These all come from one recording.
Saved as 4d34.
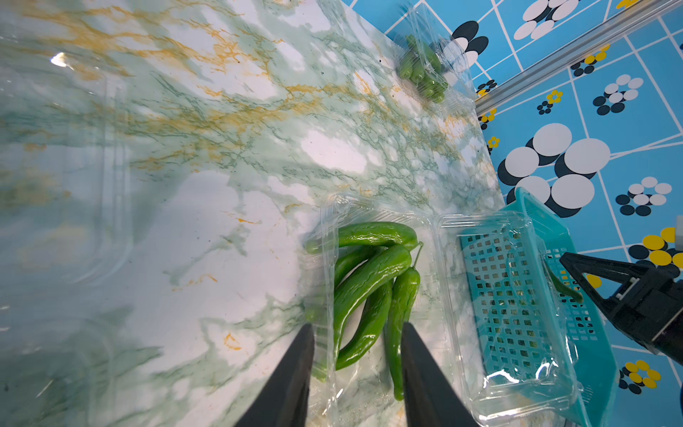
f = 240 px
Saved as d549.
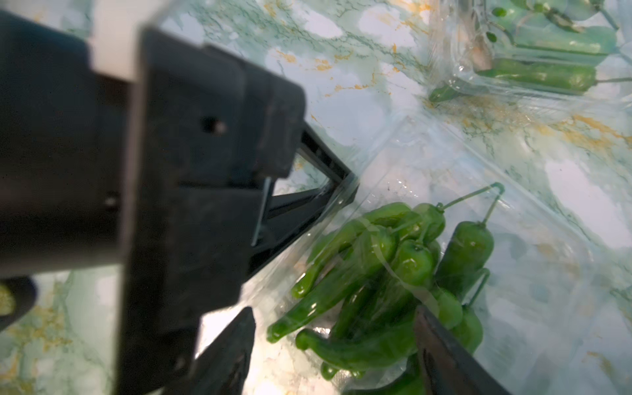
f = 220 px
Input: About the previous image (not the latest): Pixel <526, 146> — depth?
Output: 65.7 centimetres
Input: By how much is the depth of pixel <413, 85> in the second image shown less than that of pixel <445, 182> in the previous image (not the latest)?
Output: 21.2 centimetres
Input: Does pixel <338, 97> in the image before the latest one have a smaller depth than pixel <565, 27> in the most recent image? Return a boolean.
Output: false
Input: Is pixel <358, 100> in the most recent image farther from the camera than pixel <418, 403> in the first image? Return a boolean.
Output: true
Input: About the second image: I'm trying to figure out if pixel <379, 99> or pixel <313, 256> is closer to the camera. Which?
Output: pixel <313, 256>
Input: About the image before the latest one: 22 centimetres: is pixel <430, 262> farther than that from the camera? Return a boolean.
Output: true
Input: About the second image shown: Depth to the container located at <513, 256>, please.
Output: 17.9 centimetres
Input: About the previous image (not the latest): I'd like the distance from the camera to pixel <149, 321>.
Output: 12.7 centimetres
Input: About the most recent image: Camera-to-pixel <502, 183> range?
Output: 19.2 centimetres
